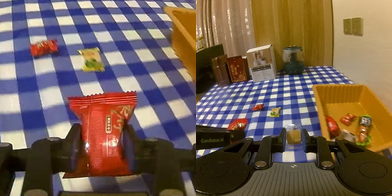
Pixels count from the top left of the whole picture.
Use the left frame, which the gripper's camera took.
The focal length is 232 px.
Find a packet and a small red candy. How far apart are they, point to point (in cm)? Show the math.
Packet: at (104, 134), depth ≈ 14.1 cm
Small red candy: at (44, 48), depth ≈ 33.2 cm
Offset across the image ≈ 11.5 cm
Depth offset = 33.2 − 14.1 = 19.1 cm
Straight-line distance = √(offset across the image² + depth offset²) = √(11.5² + 19.1²) = 22.3 cm
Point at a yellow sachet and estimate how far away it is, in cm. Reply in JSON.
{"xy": [91, 60], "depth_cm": 33.4}
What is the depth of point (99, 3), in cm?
48.1
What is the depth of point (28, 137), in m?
0.244
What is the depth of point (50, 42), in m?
0.338
